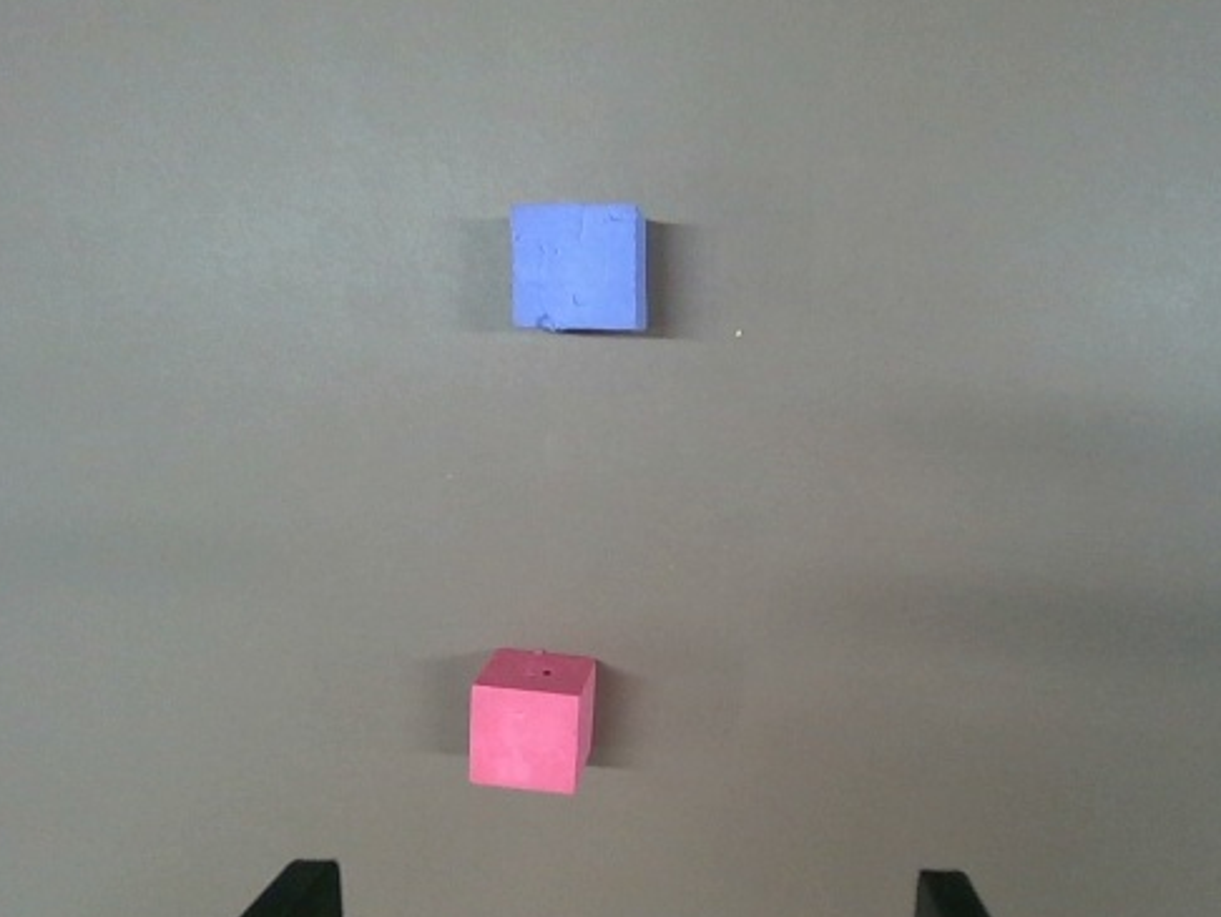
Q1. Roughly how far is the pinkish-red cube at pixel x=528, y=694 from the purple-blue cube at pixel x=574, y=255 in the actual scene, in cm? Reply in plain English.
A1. As the crow flies, the pinkish-red cube at pixel x=528, y=694 to the purple-blue cube at pixel x=574, y=255 is 23.0 centimetres.

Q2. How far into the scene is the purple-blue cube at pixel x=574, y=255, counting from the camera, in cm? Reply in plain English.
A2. The purple-blue cube at pixel x=574, y=255 has a depth from the camera of 47.3 centimetres.

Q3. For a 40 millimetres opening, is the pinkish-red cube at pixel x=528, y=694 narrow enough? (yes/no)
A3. No

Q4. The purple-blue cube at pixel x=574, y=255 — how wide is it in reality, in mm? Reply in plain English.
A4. The width of the purple-blue cube at pixel x=574, y=255 is 64 millimetres.

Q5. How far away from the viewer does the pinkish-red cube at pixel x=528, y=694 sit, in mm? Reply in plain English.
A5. In this image, the depth of the pinkish-red cube at pixel x=528, y=694 is roughly 528 millimetres.

